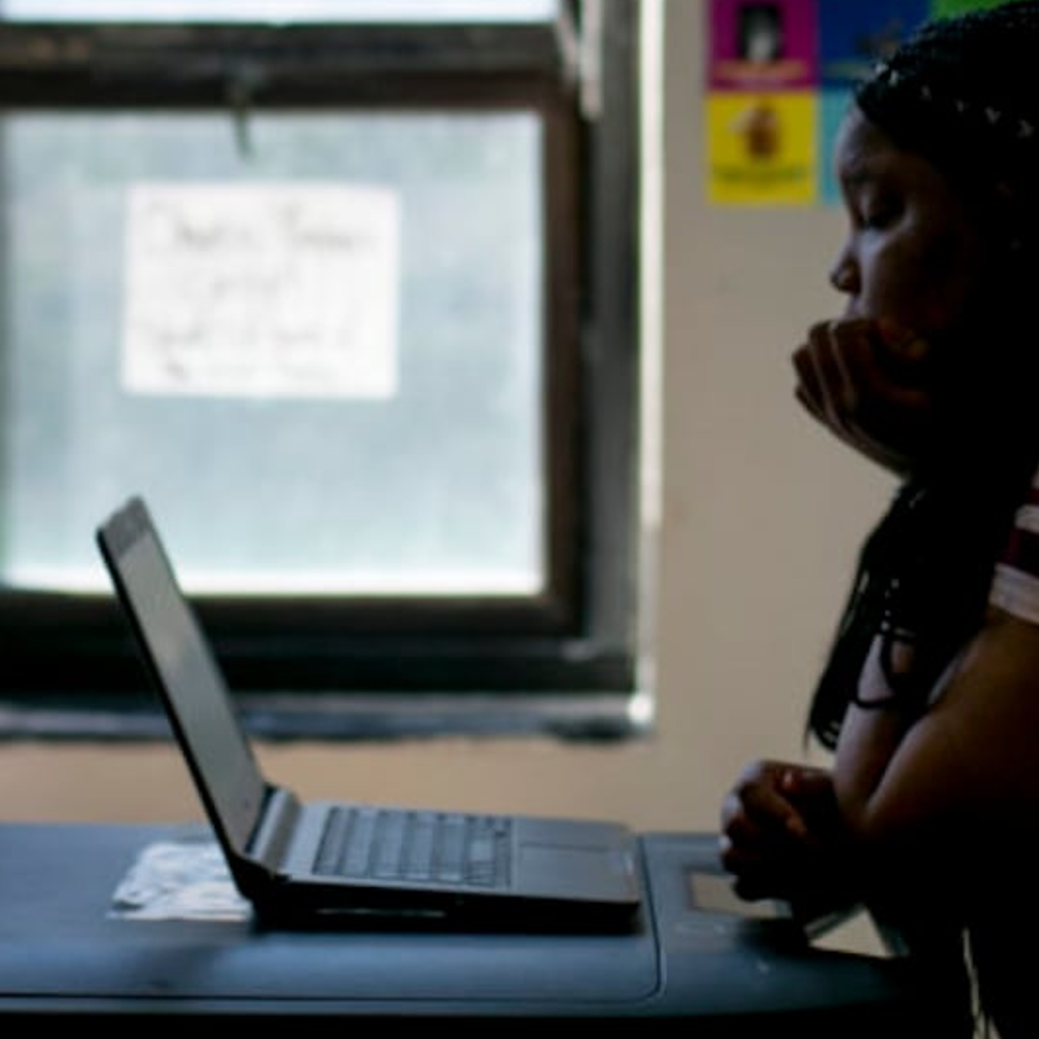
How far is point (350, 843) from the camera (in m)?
1.685
